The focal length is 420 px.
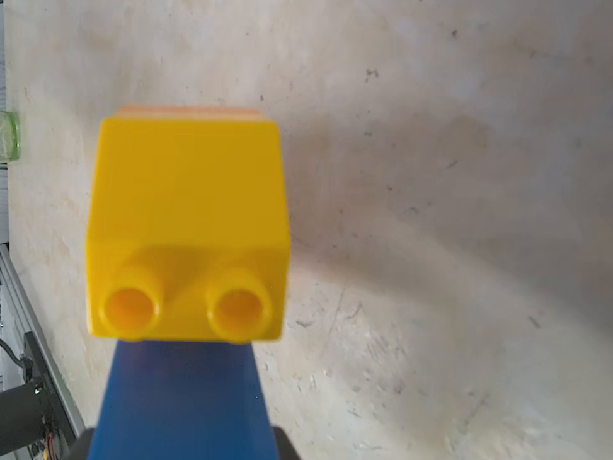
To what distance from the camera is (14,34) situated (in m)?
0.404

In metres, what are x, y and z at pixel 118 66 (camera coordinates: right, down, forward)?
(-0.121, -0.099, 0.247)

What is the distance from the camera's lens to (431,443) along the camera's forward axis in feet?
0.481

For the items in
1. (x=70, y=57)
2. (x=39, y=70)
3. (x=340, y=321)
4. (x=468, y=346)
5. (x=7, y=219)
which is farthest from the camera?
(x=7, y=219)

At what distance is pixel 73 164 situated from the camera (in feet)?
1.067

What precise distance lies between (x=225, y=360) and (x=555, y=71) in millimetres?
94

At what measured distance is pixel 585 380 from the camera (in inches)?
4.67

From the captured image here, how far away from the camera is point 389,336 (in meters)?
0.150

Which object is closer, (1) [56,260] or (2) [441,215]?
(2) [441,215]

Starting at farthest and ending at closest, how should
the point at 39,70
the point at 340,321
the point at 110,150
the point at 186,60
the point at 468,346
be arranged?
the point at 39,70 > the point at 186,60 > the point at 340,321 > the point at 468,346 > the point at 110,150

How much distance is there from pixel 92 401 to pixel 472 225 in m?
0.362

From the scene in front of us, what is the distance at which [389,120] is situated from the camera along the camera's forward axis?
136 mm

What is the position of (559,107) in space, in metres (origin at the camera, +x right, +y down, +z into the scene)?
(0.053, -0.026, 0.111)

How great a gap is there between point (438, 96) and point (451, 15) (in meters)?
0.019

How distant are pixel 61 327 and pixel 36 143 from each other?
187mm

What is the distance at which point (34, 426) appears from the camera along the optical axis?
42.2 cm

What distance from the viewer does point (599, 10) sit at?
0.104 m

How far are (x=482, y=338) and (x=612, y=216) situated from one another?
41 millimetres

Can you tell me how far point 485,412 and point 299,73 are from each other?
0.359ft

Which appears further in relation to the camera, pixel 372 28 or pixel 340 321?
pixel 340 321

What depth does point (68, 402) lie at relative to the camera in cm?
41.3

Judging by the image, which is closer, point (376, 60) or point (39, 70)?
point (376, 60)

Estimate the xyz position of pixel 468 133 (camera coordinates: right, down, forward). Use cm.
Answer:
(3.9, -2.4, 12.4)
